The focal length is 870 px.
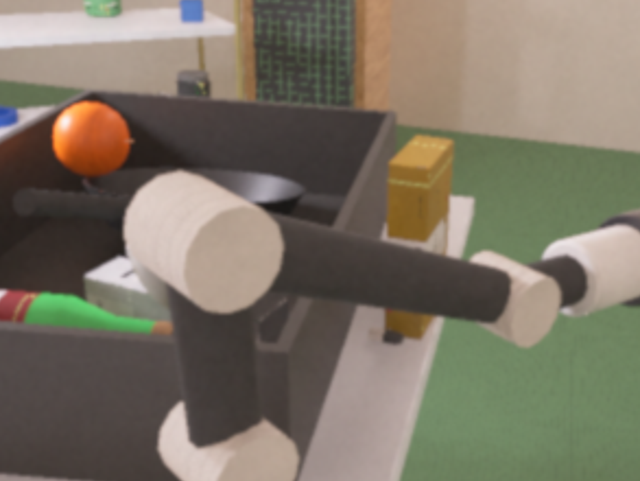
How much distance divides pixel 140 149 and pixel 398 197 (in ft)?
1.72

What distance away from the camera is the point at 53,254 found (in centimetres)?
99.2

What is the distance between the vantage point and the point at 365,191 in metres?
0.88

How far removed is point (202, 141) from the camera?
1167mm

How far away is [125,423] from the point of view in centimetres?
61.6

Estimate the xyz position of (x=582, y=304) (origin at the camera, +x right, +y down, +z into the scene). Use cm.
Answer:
(20.3, 5.0, 65.6)

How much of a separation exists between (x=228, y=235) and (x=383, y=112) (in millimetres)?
719

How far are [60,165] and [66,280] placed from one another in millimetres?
219

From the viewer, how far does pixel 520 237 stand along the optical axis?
2726 mm

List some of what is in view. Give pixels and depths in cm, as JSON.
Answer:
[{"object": "box", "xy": [418, 210], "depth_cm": 76.6}]

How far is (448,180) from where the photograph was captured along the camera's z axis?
829 millimetres

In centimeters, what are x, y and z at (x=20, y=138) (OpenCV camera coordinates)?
(-32.2, -11.0, 101.0)

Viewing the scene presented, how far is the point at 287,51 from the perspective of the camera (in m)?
2.69

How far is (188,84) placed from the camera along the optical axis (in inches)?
84.94
